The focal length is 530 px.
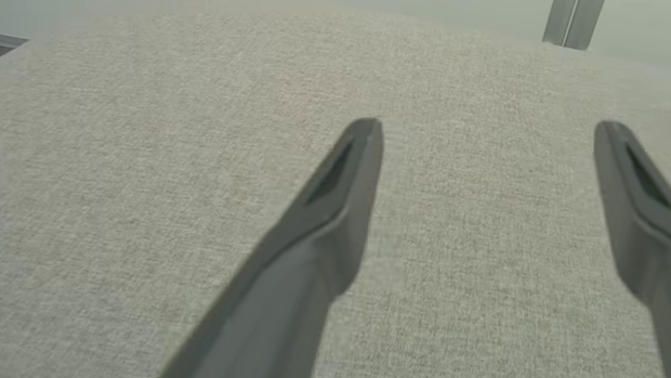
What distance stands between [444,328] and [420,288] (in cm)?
2.1

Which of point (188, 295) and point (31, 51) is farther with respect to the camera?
point (31, 51)

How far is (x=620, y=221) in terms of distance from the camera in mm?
80

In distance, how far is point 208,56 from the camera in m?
0.383

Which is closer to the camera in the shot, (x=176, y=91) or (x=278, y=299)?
(x=278, y=299)

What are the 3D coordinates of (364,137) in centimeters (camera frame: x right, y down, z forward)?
(0.5, -1.0, 9.8)

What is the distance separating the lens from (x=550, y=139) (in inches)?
12.27

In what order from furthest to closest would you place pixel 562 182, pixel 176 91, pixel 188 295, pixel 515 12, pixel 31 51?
1. pixel 515 12
2. pixel 31 51
3. pixel 176 91
4. pixel 562 182
5. pixel 188 295

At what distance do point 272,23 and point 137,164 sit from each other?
0.612 ft

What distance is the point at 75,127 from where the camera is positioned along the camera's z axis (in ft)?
1.063

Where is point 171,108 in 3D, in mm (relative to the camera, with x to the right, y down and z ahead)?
(-93, -48, 333)

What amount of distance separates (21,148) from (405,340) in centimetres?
22.2

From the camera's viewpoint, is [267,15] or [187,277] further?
[267,15]

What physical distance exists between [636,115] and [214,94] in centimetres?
28.7

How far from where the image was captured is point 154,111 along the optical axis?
1.089 ft

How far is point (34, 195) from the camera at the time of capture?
28.4 centimetres

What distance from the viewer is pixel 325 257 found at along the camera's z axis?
0.269ft

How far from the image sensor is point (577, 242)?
250 millimetres

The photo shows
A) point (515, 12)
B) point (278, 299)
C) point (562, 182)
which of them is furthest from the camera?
point (515, 12)

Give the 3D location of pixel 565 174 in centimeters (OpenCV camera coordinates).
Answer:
(13.1, -0.7, 28.6)

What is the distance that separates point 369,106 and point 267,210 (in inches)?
4.08

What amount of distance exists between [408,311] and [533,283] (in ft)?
0.193

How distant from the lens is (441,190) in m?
0.278
